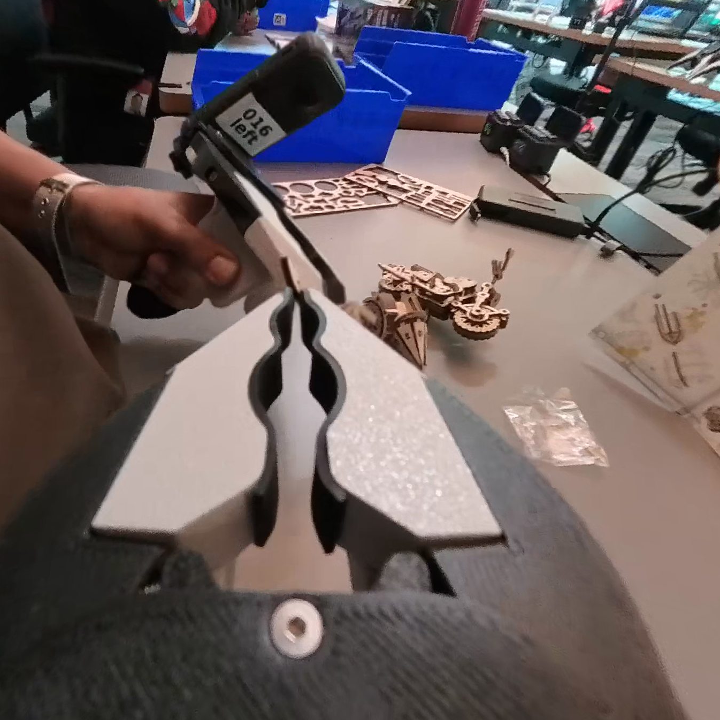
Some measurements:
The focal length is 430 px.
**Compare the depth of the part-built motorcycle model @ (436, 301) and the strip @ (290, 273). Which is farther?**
The part-built motorcycle model.

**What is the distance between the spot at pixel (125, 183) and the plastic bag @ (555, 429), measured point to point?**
51.4 centimeters.

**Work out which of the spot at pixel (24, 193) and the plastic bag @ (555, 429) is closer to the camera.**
The spot at pixel (24, 193).

